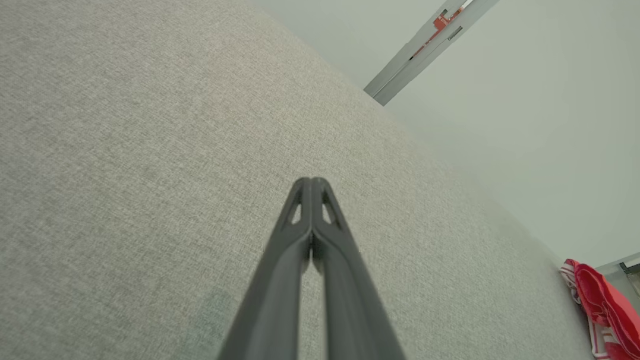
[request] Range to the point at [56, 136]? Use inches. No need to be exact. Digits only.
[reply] 6
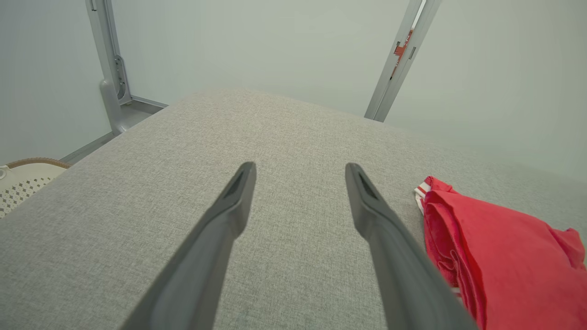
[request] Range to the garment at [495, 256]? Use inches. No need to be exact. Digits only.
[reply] 8
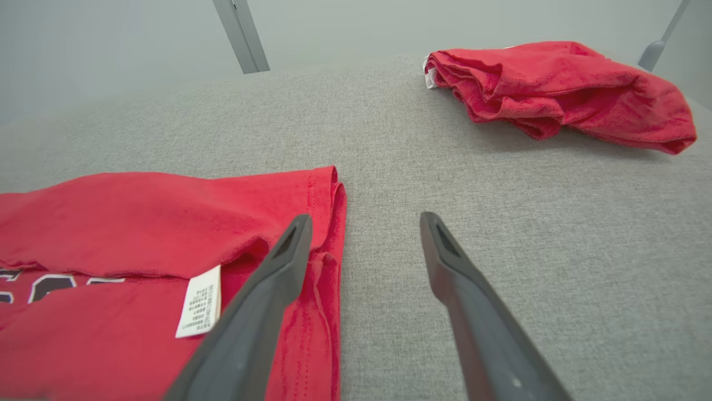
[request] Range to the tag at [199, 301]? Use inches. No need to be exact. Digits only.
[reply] 6
